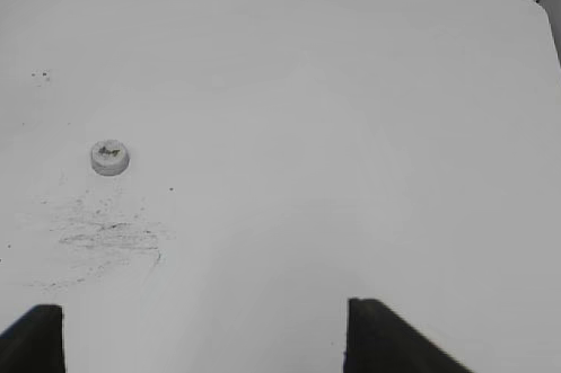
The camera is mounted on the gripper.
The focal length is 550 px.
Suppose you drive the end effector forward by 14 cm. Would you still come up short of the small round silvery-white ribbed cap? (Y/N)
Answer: Y
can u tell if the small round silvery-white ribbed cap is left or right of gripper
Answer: left
